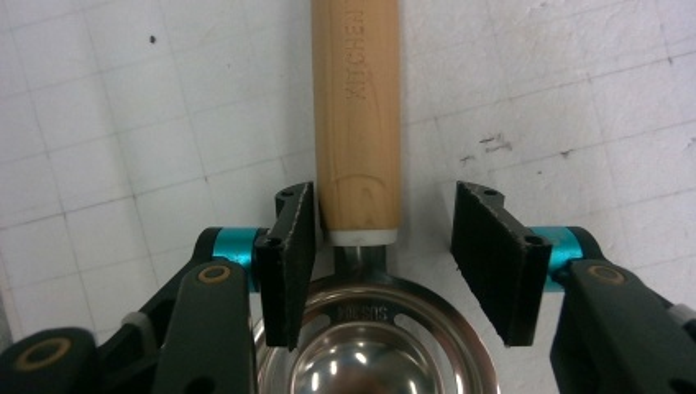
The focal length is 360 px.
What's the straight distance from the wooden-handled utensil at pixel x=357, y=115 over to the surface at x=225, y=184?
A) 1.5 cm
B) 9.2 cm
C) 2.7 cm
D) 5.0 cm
D
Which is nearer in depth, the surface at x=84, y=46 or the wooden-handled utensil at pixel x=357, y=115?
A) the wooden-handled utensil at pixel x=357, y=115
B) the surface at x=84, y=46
A
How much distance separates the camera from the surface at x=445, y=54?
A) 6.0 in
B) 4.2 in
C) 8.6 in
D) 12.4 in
B
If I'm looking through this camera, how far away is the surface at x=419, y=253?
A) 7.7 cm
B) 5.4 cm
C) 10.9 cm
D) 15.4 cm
C
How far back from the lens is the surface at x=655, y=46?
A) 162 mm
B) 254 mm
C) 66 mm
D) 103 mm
D
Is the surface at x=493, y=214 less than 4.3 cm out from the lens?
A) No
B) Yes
A
